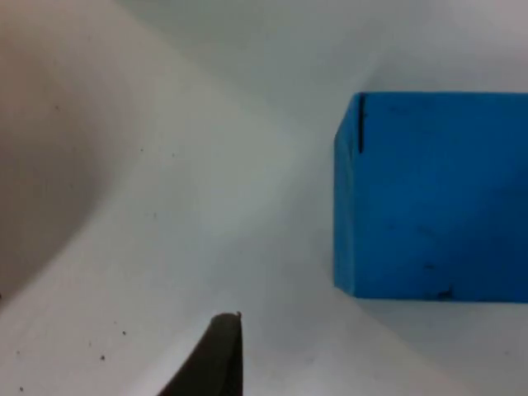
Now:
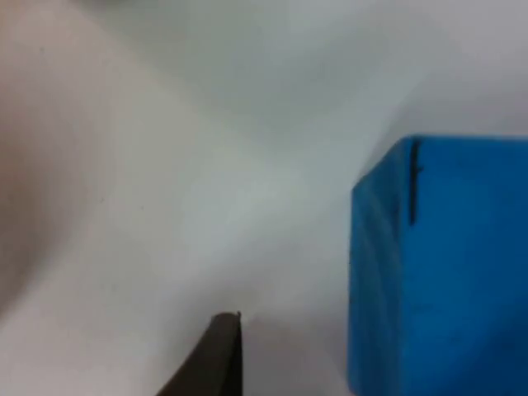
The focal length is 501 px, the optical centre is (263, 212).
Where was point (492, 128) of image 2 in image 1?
[451, 89]
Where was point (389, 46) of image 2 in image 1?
[368, 24]
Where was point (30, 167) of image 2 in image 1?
[88, 129]
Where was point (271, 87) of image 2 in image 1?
[273, 61]
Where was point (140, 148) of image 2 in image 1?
[171, 112]
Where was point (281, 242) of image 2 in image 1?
[283, 183]
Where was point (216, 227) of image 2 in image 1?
[232, 173]
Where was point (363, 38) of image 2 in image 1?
[347, 18]
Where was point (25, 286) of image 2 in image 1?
[88, 220]
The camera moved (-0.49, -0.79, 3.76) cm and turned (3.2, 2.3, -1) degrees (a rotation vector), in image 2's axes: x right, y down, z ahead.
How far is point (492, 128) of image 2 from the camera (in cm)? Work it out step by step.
Same point in image 1: (451, 89)
Lens distortion: small
Without the rotation = (451, 89) rotated by (-3.2, -2.3, 1) degrees = (428, 123)
Disparity in x = 428 − 492 = -64 px
Pixels from centre = 428 − 263 = 165 px
Depth = (focal length × move right − pixels from centre × move ahead) / disparity = (501 × (-0.49) − 165 × 3.76) / (-64) = (-245.49 − 620.4) / (-64) = -865.89 / (-64) = 13.5 cm
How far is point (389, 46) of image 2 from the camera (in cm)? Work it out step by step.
Same point in image 1: (368, 24)
Lens distortion: small
Without the rotation = (368, 24) rotated by (-3.2, -2.3, 1) degrees = (348, 58)
Disparity in x = 348 − 389 = -41 px
Pixels from centre = 348 − 263 = 85 px
Depth = (focal length × move right − pixels from centre × move ahead) / disparity = (501 × (-0.49) − 85 × 3.76) / (-41) = (-245.49 − 319.6) / (-41) = -565.09 / (-41) = 13.8 cm
